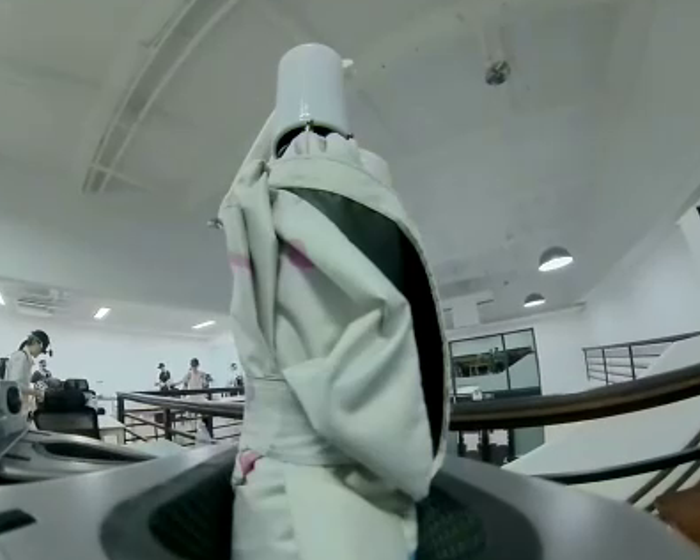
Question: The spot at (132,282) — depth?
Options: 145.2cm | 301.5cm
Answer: 301.5cm

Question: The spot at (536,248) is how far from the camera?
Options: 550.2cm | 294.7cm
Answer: 550.2cm

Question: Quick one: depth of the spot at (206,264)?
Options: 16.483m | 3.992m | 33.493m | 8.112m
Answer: 3.992m

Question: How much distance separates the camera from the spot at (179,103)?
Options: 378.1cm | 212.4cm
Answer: 212.4cm

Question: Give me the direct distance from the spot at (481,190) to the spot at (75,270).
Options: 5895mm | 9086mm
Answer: 5895mm

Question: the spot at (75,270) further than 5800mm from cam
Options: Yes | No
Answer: No

